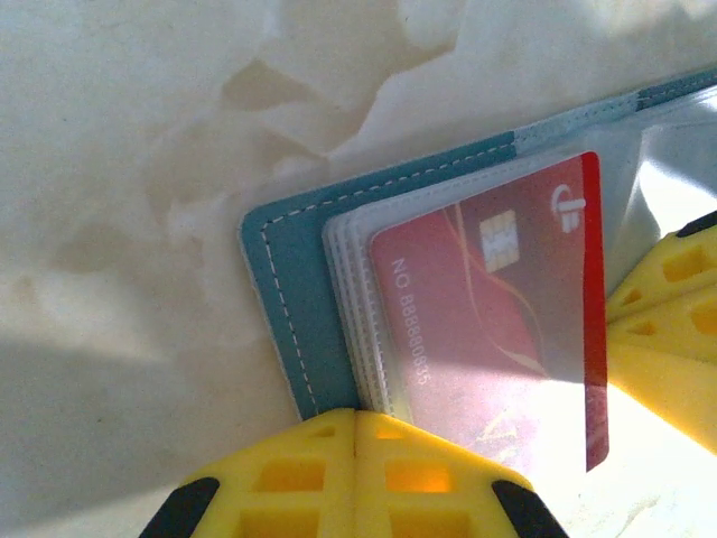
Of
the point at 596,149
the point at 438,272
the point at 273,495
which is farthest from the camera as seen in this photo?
the point at 596,149

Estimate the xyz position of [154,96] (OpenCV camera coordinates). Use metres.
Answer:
(-0.030, -0.027, 0.067)

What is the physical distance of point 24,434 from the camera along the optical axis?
0.231 ft

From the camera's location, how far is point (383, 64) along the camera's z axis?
81 millimetres

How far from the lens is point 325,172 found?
0.08 meters

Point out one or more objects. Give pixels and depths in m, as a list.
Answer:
- teal-blue stitched bifold card holder (294, 303): 0.082 m

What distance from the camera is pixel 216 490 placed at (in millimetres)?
62

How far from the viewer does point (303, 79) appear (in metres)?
0.08

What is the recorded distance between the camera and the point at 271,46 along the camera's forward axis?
7.2 centimetres

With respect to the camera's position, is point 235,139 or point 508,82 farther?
point 508,82

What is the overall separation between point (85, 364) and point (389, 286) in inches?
2.06

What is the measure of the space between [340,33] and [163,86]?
3.1 centimetres

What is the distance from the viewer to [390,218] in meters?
0.08

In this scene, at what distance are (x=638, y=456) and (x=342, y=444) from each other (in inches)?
5.39

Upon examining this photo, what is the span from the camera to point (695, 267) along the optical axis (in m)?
0.11

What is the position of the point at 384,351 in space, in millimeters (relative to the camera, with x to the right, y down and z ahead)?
(6, 15, 82)
